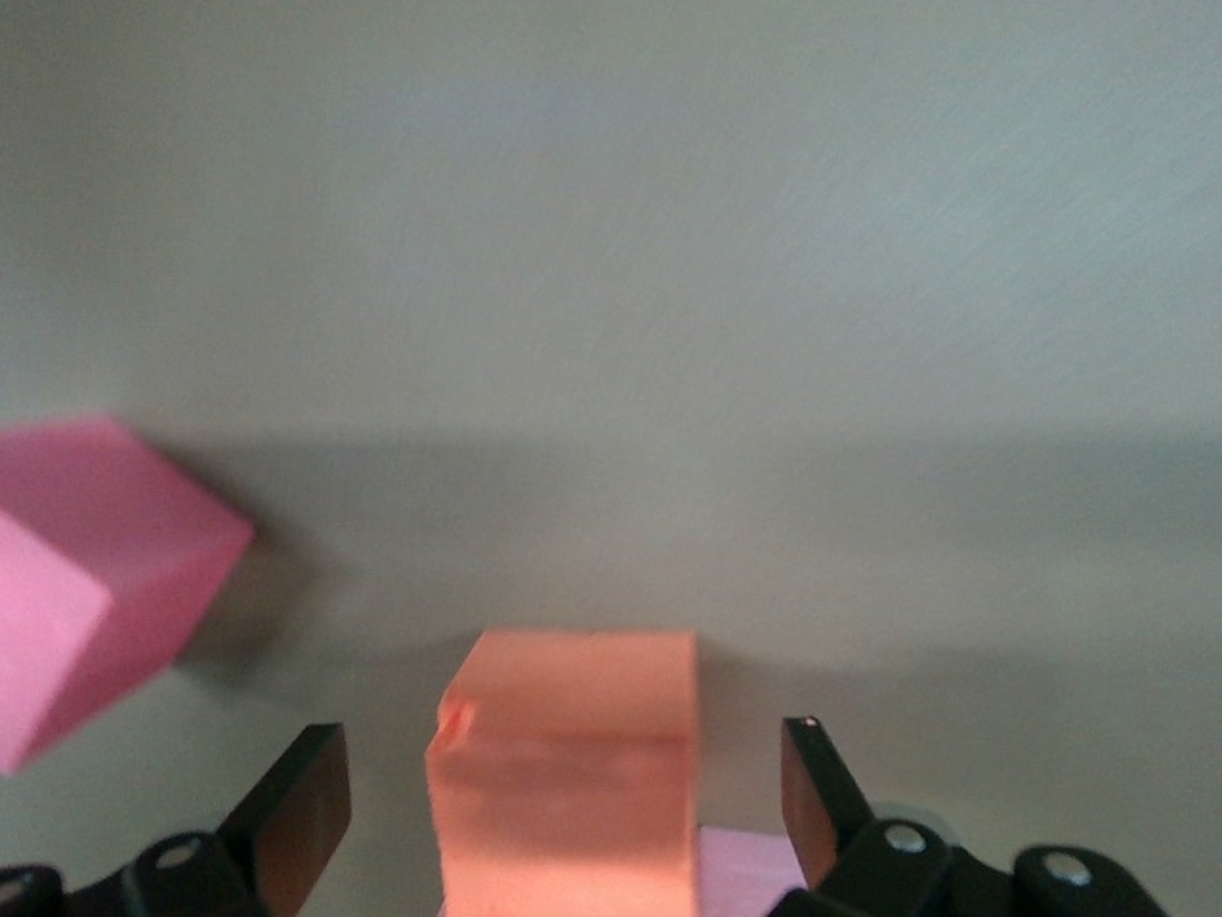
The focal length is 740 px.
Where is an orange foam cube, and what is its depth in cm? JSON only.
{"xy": [562, 755], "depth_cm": 16.6}
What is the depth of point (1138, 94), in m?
0.187
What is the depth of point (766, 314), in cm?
20.5
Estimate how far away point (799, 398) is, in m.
0.208
